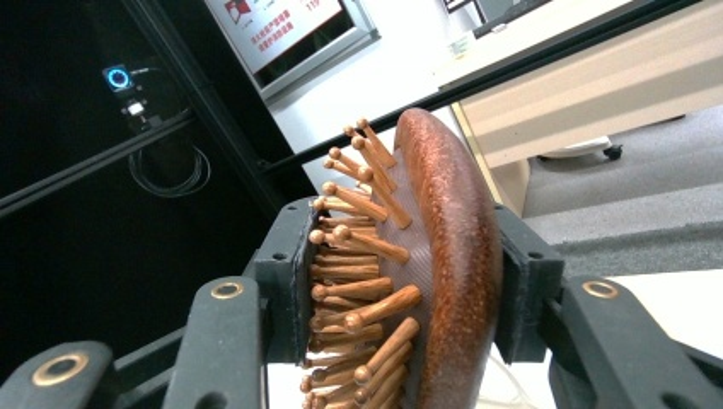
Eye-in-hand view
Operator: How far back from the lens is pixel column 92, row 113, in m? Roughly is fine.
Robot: 1.15 m.
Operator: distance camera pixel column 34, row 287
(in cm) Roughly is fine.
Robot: 100 cm.
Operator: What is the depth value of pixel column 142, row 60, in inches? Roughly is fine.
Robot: 49 in.
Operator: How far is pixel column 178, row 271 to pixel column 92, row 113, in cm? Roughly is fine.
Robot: 58 cm.
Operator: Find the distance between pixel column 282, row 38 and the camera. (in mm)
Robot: 1368 mm.
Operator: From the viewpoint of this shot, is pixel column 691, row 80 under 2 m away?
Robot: Yes.
